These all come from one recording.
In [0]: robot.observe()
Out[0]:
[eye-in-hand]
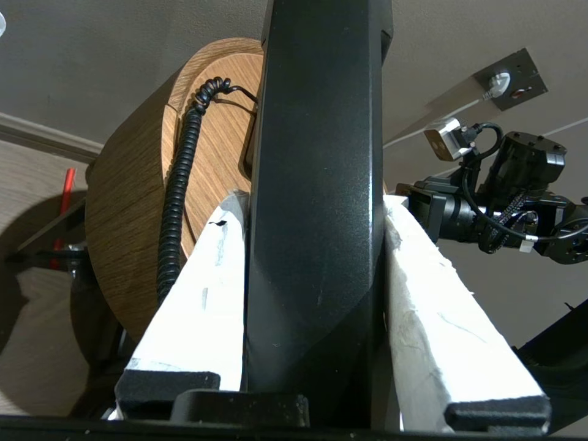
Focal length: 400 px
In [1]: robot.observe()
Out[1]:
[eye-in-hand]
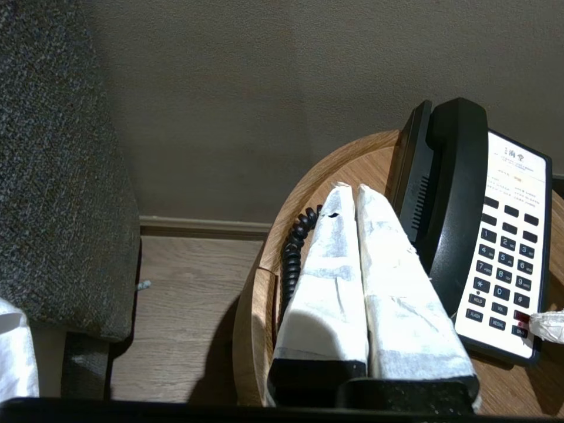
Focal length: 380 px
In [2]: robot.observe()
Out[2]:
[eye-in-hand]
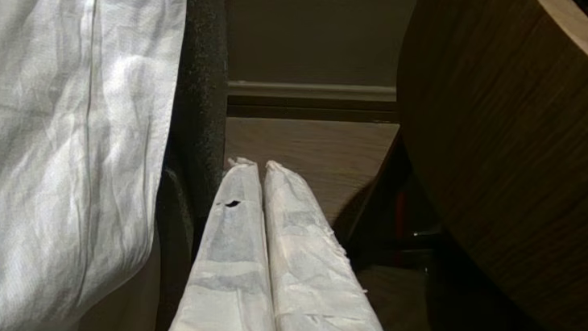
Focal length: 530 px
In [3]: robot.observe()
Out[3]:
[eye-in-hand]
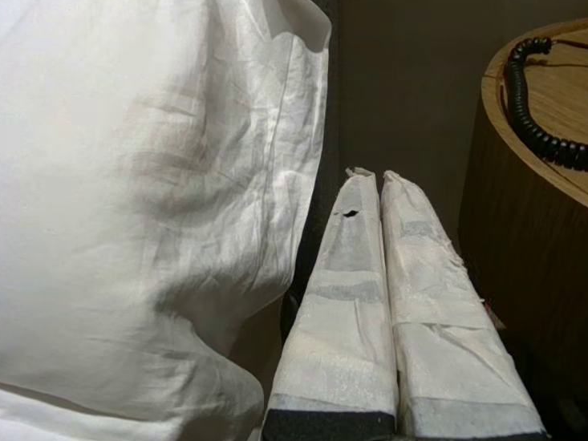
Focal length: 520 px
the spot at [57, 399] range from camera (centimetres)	26
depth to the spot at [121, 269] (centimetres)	26
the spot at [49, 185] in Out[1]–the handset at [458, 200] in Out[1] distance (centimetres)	32
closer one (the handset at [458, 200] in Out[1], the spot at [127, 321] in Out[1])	handset at [458, 200] in Out[1]
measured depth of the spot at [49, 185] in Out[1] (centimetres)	32
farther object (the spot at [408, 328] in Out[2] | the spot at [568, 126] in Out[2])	spot at [408, 328] in Out[2]
